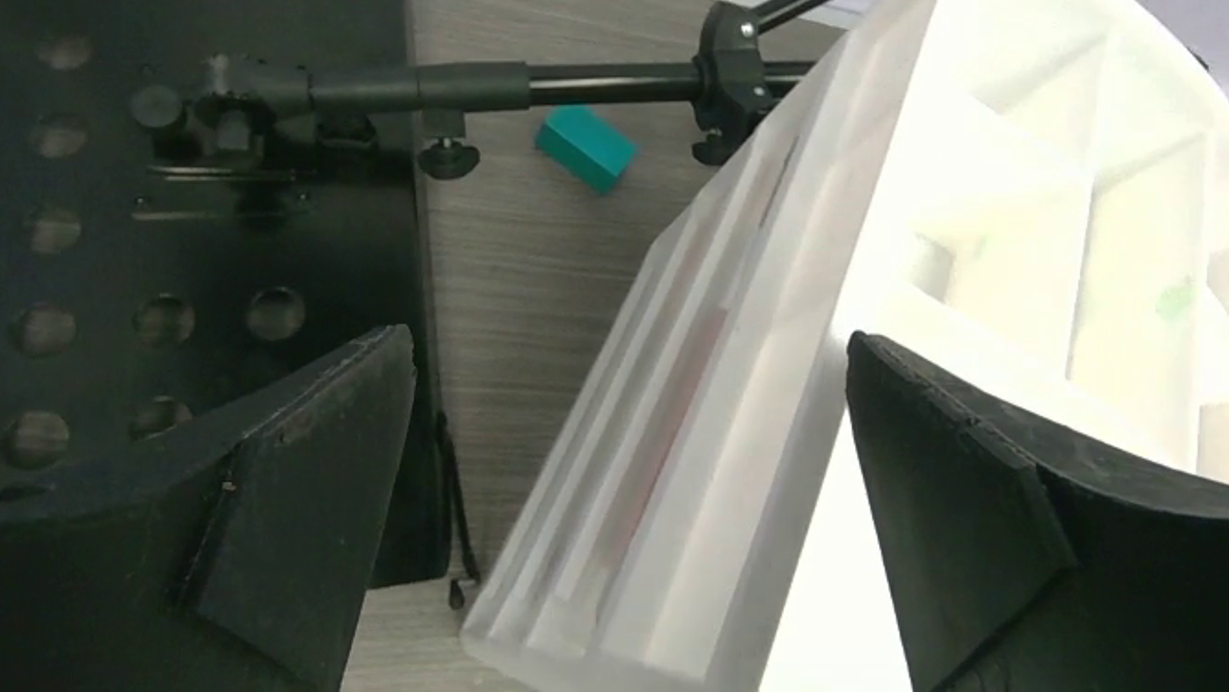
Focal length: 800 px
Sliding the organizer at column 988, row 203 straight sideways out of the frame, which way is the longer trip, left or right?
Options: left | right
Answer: left
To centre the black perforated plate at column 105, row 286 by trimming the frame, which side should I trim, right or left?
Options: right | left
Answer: right
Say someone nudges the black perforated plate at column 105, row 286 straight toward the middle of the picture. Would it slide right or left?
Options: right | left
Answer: right
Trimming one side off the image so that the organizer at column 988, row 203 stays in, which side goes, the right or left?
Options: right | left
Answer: left
